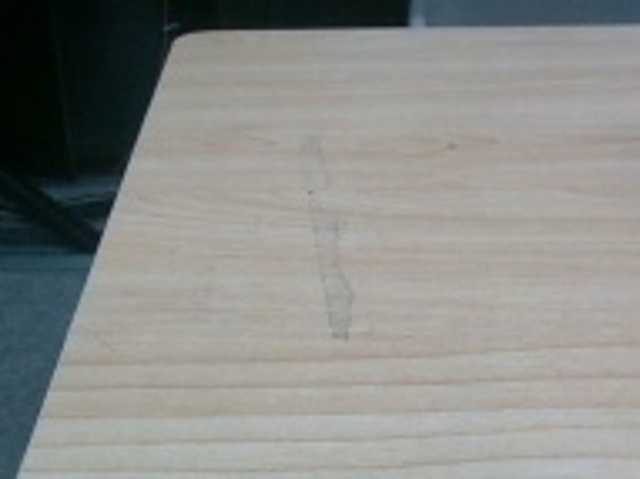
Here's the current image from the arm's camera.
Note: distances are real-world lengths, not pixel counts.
How long would a straight line from pixel column 51, row 289 to pixel column 306, row 366 be? Reply in plain English. Answer: Approximately 1113 millimetres.
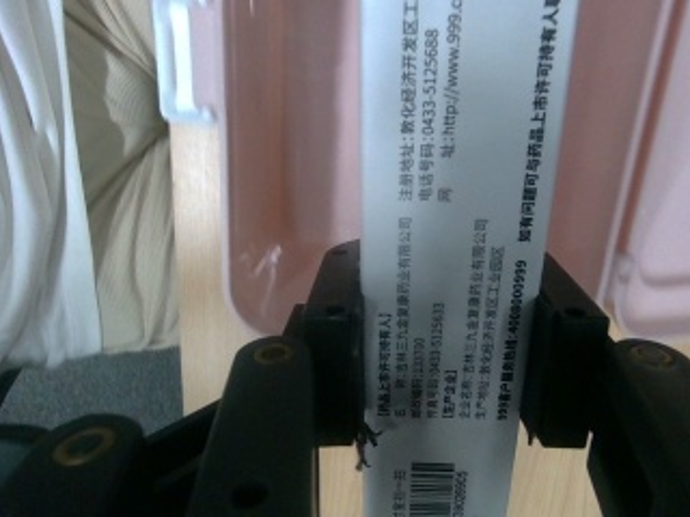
How long would a straight line from pixel column 540, row 300 to pixel column 139, row 54 be? Reply in plain English. Answer: Approximately 340 millimetres.
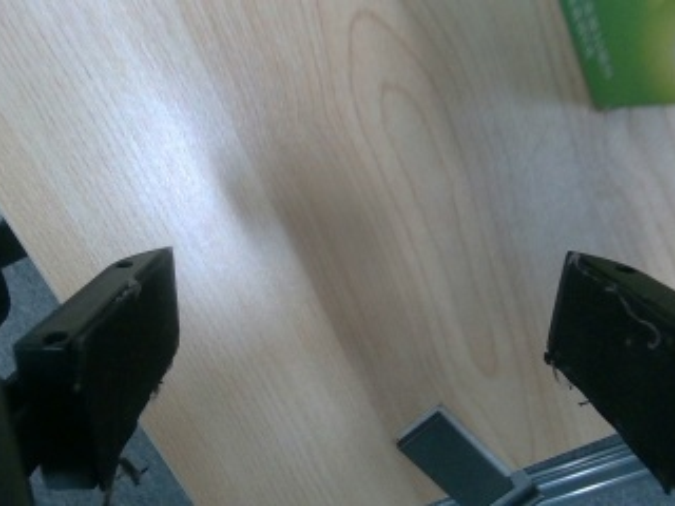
How long would a straight line from pixel column 98, row 401 to pixel column 302, row 367 be? Reply in plain English. Answer: Approximately 101 millimetres.
